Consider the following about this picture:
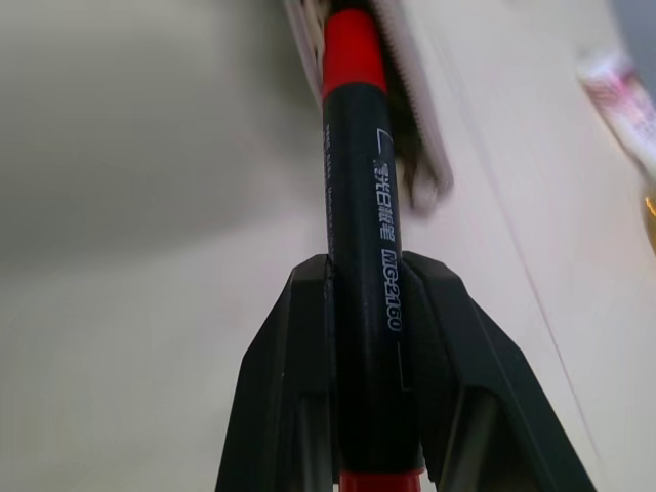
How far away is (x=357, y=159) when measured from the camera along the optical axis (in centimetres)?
9.4

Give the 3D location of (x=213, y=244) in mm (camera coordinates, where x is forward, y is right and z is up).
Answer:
(158, -43, 1)

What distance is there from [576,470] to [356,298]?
0.044 metres

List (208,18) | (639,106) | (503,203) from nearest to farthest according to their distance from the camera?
(208,18), (503,203), (639,106)

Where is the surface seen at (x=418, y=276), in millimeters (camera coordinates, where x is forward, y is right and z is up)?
(79, 19, -6)

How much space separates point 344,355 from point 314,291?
0.048 ft

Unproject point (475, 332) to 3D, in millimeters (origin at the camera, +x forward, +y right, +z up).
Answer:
(64, 24, -14)

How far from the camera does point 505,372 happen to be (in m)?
0.060

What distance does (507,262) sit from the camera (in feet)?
0.925

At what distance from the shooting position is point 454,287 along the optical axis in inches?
2.93

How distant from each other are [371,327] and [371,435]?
19 millimetres

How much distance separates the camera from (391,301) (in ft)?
0.268

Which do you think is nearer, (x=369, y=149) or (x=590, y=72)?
(x=369, y=149)

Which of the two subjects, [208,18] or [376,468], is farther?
[208,18]

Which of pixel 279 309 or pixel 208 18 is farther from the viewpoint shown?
pixel 208 18

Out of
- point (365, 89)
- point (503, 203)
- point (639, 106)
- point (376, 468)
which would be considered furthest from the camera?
point (639, 106)

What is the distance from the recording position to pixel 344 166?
95mm

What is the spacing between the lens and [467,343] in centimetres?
6.2

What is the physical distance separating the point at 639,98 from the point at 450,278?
1.614 feet

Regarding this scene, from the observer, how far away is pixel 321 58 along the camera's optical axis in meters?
0.116

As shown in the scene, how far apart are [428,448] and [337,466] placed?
16 mm

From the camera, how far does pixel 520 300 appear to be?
27.9 centimetres

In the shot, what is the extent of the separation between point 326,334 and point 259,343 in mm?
11
